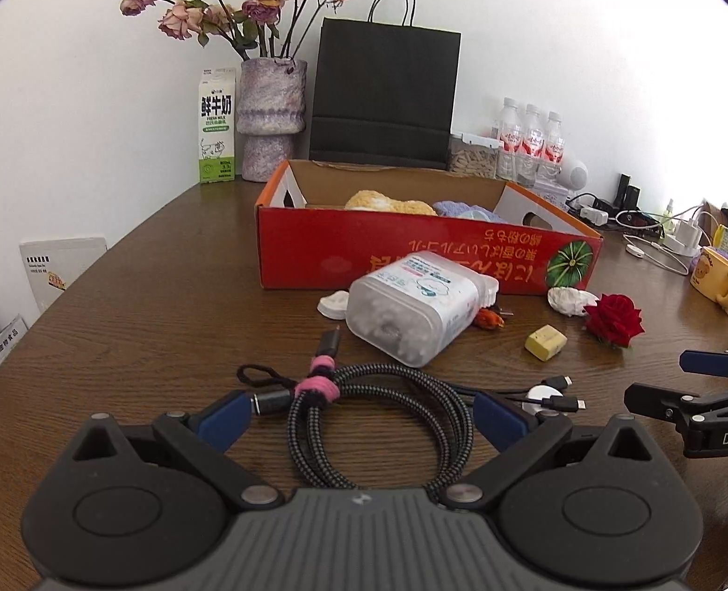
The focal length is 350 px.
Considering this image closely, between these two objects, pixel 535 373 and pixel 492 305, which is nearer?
pixel 535 373

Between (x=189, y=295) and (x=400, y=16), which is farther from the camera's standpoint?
(x=400, y=16)

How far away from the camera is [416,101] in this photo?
55.3 centimetres

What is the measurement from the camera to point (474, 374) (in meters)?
0.213

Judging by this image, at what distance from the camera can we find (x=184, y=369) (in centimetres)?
19.4

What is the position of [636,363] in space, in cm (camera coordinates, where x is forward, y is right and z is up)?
(23.2, 23.8, -5.7)

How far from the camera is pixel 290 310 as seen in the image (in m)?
0.260

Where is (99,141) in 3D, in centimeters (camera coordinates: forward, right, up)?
(60.9, -64.3, 38.4)

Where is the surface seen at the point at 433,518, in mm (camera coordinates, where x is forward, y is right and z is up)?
(51, 12, -39)

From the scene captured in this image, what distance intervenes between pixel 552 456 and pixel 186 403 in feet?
0.586

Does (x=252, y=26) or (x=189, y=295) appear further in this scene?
(x=252, y=26)

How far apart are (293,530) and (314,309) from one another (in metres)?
0.219

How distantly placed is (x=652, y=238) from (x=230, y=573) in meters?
1.035

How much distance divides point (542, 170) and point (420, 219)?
1.979 feet

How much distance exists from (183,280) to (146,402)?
0.147m

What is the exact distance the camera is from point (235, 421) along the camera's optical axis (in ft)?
0.383

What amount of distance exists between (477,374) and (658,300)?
0.363 meters

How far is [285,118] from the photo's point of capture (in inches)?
21.85

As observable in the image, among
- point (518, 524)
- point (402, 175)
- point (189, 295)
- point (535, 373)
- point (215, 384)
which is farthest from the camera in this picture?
point (402, 175)

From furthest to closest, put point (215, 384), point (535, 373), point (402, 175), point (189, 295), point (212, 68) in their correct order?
1. point (212, 68)
2. point (402, 175)
3. point (189, 295)
4. point (535, 373)
5. point (215, 384)

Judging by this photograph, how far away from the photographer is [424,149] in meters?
0.596

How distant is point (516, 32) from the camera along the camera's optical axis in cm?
55.7

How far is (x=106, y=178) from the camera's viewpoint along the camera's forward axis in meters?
0.660
